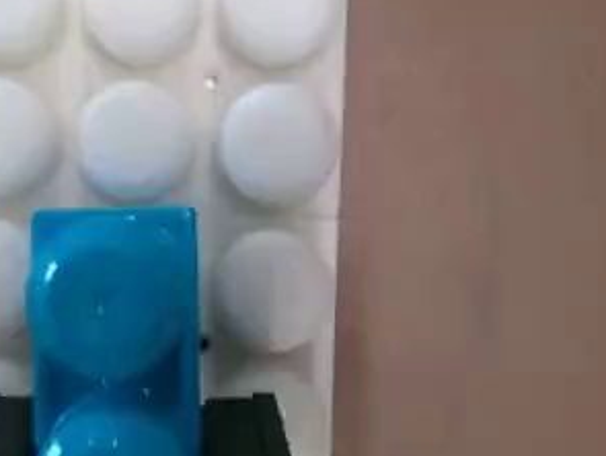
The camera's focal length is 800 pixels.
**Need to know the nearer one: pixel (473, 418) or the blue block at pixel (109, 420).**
The blue block at pixel (109, 420) is closer.

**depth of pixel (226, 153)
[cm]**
Its depth is about 17.3 cm.

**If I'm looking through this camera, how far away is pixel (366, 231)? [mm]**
About 214 mm.

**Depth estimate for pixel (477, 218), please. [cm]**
It's roughly 21.7 cm from the lens.

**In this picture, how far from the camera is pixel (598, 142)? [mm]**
The camera is 219 mm from pixel (598, 142).

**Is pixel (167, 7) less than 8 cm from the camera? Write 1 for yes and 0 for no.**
0

